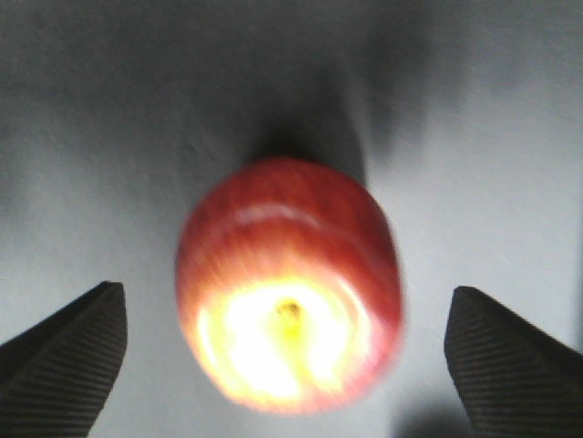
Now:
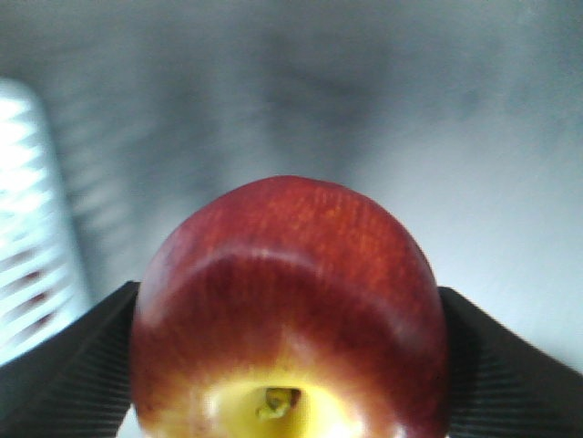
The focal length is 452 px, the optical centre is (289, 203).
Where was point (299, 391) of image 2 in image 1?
moved
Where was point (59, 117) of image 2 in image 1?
out of view
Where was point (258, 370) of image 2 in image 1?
moved
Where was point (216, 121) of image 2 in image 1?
out of view
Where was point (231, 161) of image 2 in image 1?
out of view
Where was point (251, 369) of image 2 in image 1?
moved
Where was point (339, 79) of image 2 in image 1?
[44, 95]
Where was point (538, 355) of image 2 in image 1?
on the gripper
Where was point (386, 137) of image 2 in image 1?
[145, 173]
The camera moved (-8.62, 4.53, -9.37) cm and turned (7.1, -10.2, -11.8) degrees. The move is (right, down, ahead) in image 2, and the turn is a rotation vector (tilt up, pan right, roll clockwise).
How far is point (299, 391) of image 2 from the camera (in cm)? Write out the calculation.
Same point in image 1: it moved, so can't triangulate
Depth ≈ 8.9 cm
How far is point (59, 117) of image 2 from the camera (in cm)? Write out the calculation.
Same point in image 1: out of view, so can't triangulate
Depth ≈ 33.9 cm
